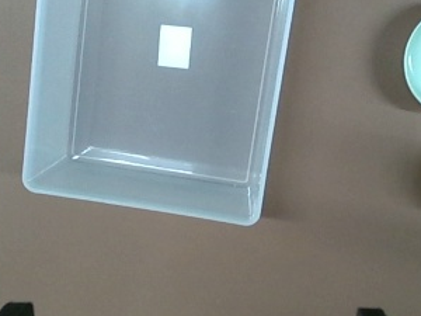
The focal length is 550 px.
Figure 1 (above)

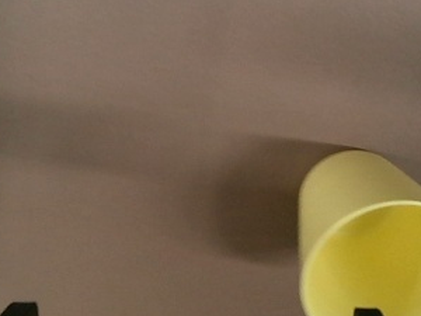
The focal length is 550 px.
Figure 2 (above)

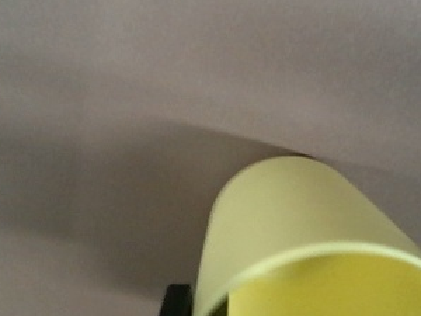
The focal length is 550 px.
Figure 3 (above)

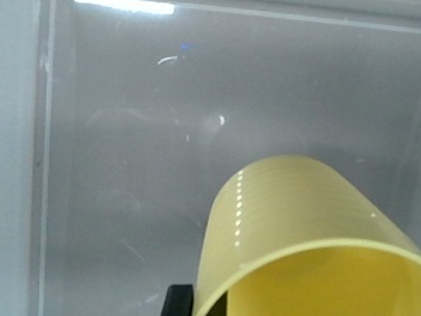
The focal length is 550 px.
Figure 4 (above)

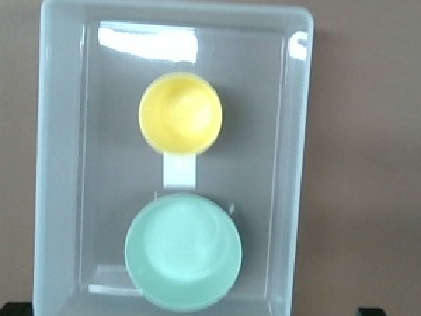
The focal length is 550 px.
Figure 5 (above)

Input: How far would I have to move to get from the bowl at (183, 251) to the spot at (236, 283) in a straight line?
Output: I get 7.0 centimetres.
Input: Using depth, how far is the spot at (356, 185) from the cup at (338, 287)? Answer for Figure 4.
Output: Best guess: 6.7 centimetres.
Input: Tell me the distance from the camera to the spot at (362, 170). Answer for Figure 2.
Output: It's about 26.9 centimetres away.
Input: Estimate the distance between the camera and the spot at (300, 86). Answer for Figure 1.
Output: Close to 60.7 centimetres.
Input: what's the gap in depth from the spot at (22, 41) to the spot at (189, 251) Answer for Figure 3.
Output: 3.3 centimetres behind.
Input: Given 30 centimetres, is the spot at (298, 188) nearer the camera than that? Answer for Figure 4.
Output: Yep
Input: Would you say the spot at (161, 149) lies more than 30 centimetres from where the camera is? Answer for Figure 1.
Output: Yep
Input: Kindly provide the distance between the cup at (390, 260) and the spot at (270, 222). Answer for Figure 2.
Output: Roughly 6.8 centimetres in a straight line.
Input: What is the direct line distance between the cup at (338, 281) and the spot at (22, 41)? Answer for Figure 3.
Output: Around 14.3 centimetres.
